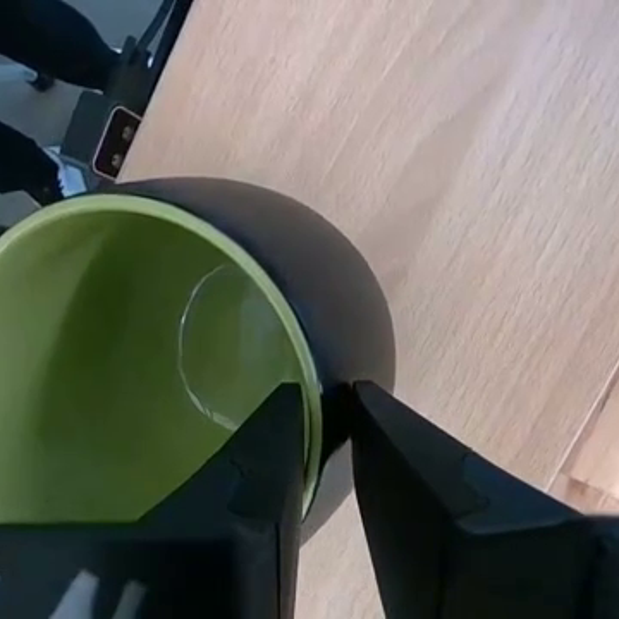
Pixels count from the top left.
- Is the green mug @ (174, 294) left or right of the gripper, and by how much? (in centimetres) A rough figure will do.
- It comes to 4cm to the left.
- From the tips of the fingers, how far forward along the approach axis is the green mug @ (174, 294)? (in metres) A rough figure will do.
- 0.06m from the fingertips.
